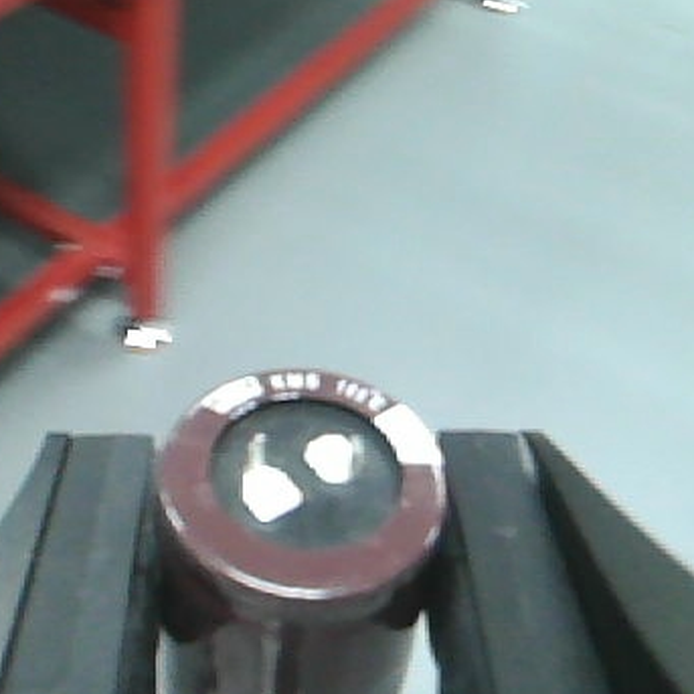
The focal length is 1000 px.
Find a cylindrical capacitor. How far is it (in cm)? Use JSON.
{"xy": [300, 478], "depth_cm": 11.2}
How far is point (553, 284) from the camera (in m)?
1.755
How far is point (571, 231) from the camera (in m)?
1.871
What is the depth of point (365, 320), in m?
1.637
